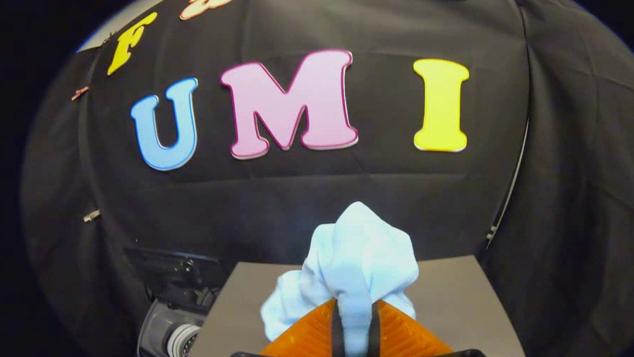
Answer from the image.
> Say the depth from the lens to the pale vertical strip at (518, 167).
556 millimetres
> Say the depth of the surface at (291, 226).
722 millimetres
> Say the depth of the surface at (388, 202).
661 millimetres
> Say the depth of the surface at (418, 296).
237 millimetres
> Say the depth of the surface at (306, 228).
719 millimetres
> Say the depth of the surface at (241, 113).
611 millimetres
